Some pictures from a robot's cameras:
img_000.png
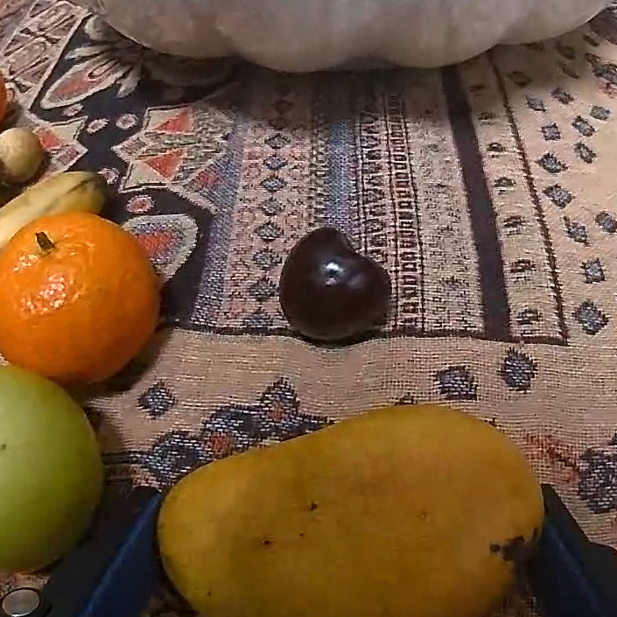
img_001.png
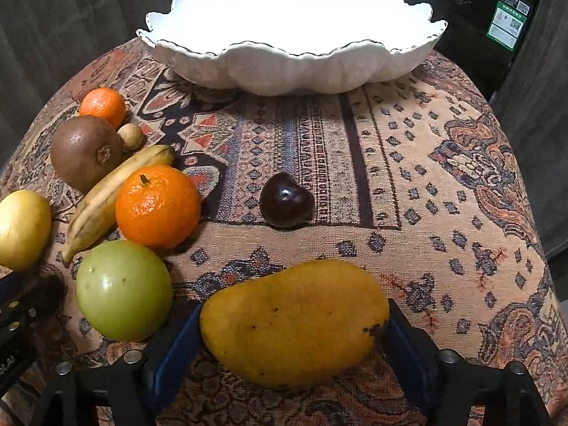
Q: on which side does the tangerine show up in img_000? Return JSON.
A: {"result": "left"}
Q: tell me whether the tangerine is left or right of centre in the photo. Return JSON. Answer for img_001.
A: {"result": "left"}
